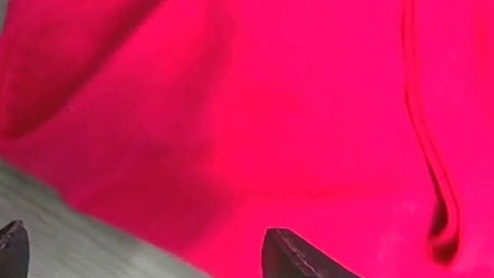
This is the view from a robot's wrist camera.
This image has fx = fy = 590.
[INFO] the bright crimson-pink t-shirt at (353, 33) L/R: right
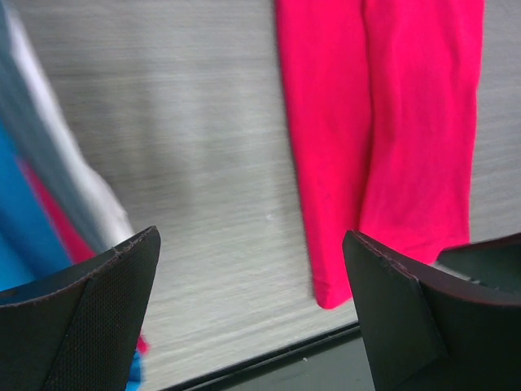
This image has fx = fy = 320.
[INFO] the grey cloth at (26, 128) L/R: left
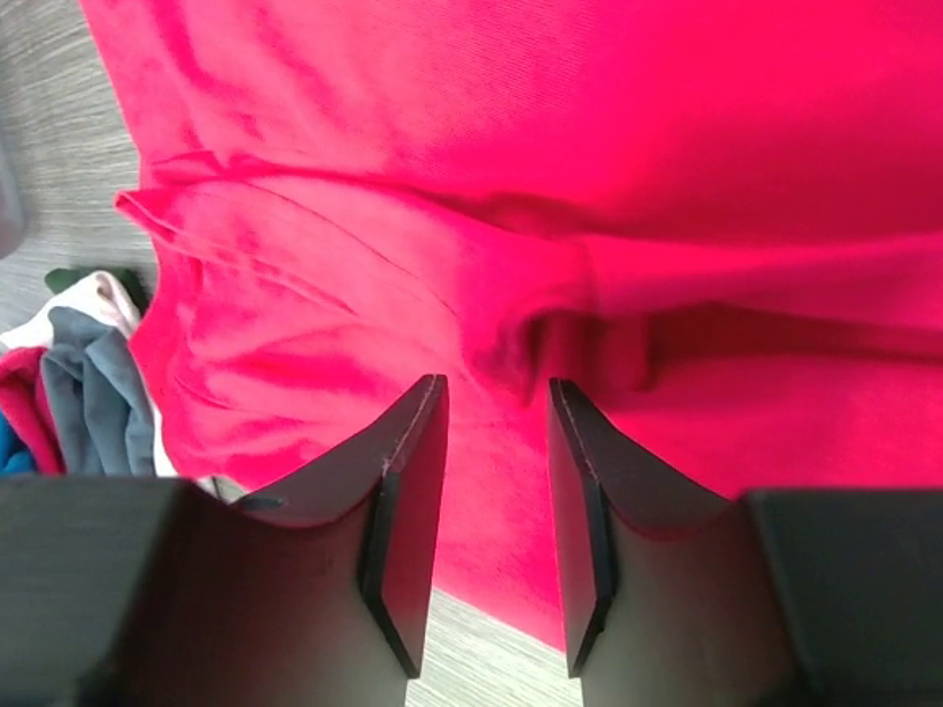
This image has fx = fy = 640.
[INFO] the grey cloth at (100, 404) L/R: left
